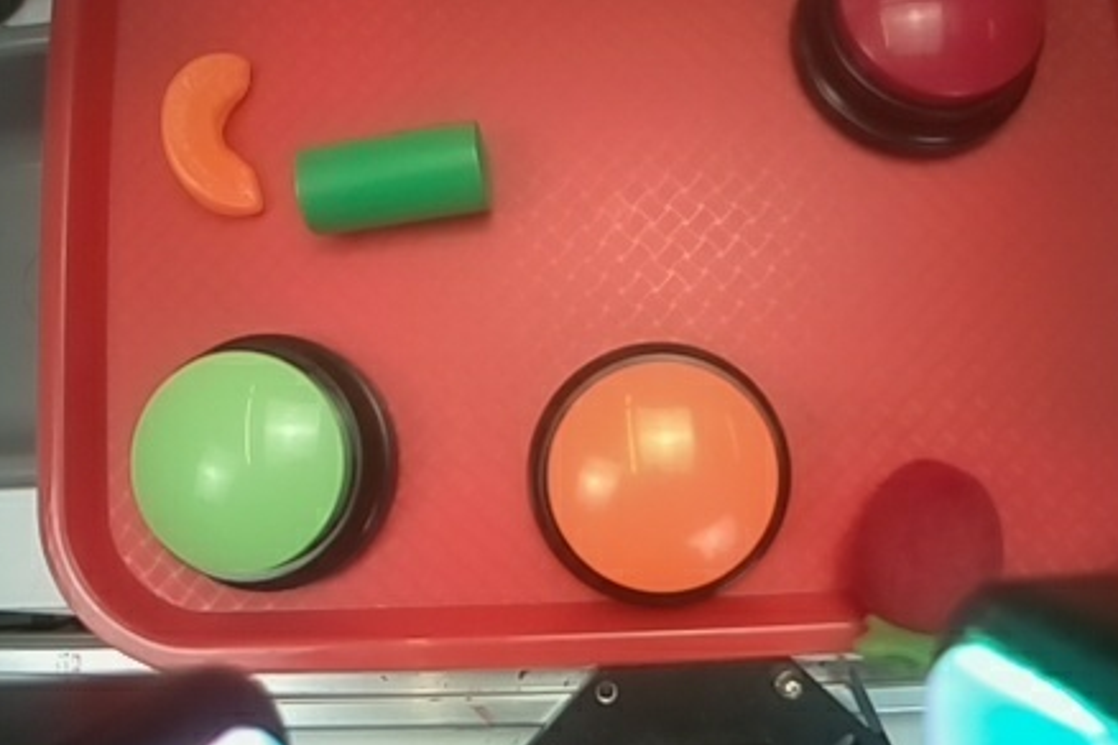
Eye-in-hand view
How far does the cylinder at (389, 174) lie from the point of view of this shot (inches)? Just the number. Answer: 10.8
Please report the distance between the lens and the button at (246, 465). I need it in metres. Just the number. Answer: 0.259
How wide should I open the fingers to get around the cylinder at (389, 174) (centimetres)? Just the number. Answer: 2.9
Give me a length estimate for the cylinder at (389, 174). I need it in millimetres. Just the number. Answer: 63
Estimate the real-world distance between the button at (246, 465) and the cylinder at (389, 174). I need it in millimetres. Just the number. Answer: 104
